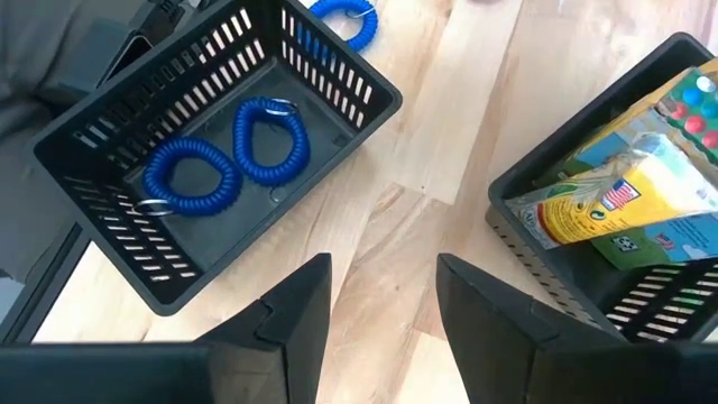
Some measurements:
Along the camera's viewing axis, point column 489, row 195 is 17.5 centimetres out.
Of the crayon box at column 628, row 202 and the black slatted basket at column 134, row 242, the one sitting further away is the black slatted basket.
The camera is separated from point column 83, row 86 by 18.2 centimetres.
